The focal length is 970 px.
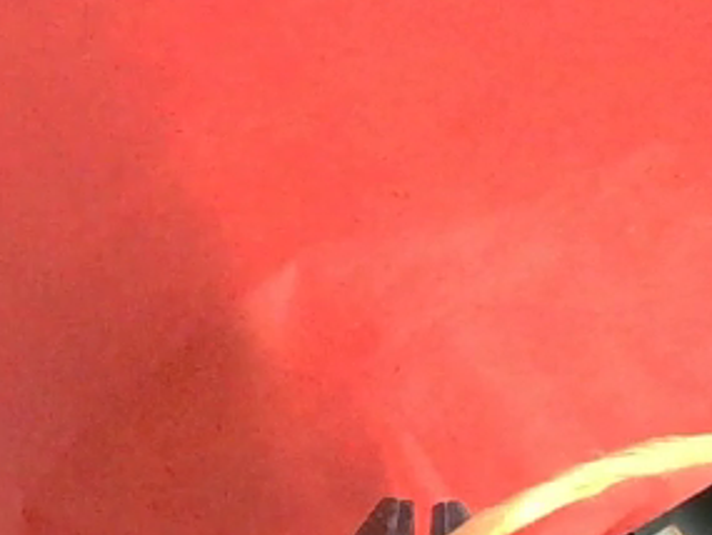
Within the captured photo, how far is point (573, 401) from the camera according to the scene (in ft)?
0.626

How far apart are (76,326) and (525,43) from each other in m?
0.110

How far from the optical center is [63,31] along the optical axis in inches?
8.43

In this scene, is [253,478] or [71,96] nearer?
[253,478]

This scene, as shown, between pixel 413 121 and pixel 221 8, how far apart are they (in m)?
0.047

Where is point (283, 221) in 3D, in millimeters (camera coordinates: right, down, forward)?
(-14, -9, 202)

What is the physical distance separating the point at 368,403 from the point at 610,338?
5.1 centimetres

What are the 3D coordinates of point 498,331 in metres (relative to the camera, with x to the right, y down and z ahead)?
(0.029, 0.013, 0.195)

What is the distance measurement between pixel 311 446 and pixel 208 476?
21 mm

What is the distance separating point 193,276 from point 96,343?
0.023 m

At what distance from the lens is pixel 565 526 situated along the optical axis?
0.182m

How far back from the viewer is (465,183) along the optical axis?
204 mm

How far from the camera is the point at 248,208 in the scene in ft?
0.665

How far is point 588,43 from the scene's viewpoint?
213 mm

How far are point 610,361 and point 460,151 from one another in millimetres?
54

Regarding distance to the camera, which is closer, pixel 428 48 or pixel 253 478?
pixel 253 478

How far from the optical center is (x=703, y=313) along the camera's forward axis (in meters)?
0.196

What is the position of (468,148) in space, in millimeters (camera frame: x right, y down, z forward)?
(24, -24, 206)

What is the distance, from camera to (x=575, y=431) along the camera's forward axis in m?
0.189

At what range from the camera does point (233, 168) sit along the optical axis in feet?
0.673

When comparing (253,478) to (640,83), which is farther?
(640,83)
